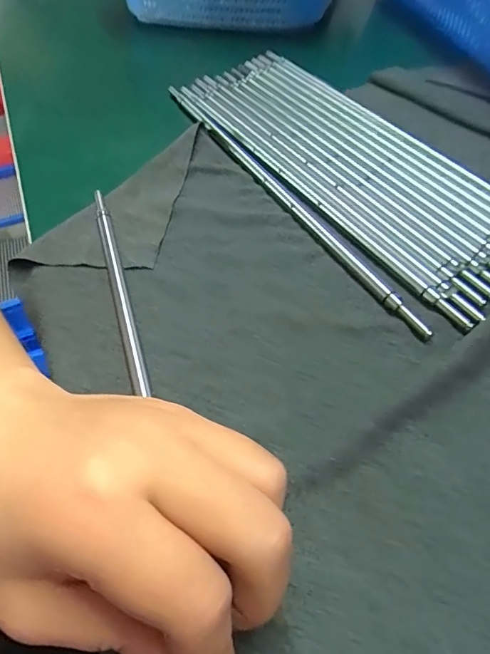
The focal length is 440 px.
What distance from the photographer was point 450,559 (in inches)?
5.84

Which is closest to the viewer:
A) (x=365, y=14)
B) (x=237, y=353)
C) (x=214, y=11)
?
(x=237, y=353)

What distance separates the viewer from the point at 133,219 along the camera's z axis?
0.256 meters

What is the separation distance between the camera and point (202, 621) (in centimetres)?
10.3

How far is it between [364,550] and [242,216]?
182mm

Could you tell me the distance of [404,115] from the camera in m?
0.341

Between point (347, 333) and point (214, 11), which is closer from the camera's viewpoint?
point (347, 333)

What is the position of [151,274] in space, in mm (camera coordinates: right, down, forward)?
(-49, -27, 231)

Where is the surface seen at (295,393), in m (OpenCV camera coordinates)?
(0.021, 0.028, 0.187)

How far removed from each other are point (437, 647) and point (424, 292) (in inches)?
5.56

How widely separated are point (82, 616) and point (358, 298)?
0.168 meters

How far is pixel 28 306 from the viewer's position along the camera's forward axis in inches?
9.07

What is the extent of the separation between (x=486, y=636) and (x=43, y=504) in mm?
136

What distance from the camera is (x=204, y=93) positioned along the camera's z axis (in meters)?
0.332

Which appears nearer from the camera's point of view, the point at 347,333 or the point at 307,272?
the point at 347,333

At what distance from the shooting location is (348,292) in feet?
0.719

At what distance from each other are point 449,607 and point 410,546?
19 mm

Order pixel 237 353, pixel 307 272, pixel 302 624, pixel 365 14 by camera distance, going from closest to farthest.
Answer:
pixel 302 624 → pixel 237 353 → pixel 307 272 → pixel 365 14

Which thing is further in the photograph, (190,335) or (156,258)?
(156,258)

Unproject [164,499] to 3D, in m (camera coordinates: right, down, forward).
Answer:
(-0.020, 0.044, 0.112)

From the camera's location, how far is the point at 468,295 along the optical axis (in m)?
0.212

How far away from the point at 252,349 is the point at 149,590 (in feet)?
0.381

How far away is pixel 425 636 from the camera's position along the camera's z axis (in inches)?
5.32
